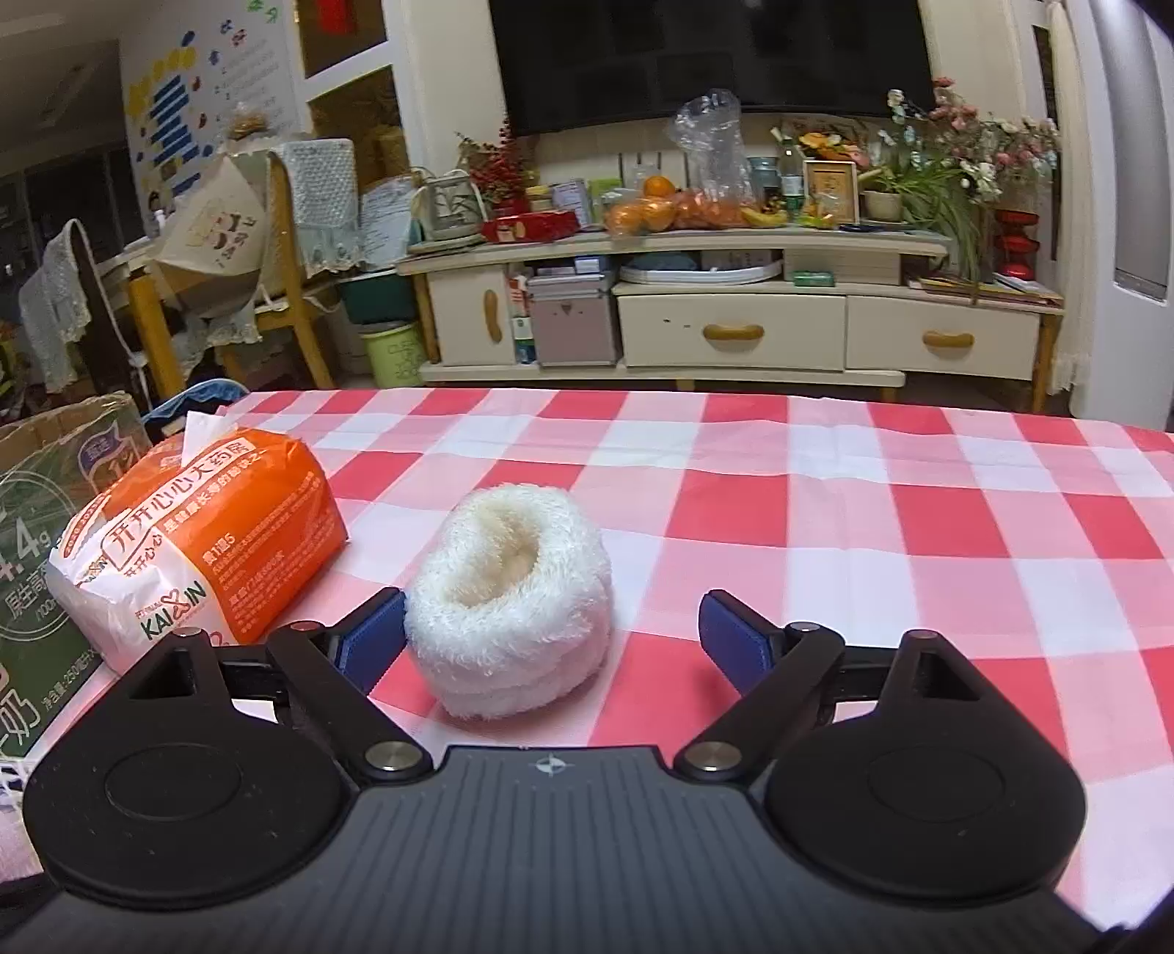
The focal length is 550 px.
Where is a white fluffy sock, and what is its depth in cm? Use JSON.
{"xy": [507, 624], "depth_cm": 12.0}
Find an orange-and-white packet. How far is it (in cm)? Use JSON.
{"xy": [210, 538], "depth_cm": 16.2}
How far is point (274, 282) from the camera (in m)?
1.334
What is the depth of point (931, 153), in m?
0.896
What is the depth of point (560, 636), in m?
0.122
